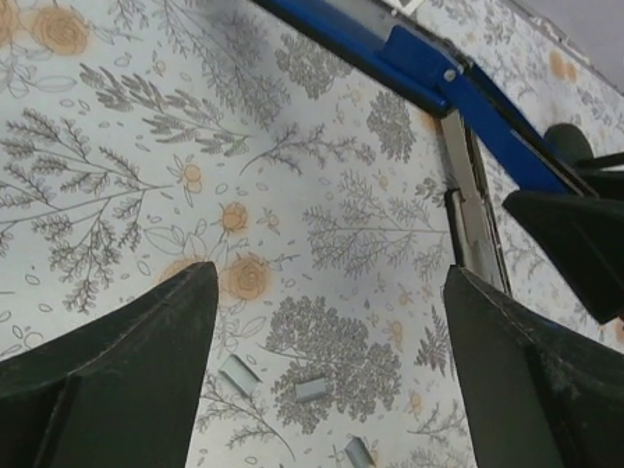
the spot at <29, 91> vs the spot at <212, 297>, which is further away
spot at <29, 91>
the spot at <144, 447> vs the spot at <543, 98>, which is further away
spot at <543, 98>
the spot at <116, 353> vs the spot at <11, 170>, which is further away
spot at <11, 170>
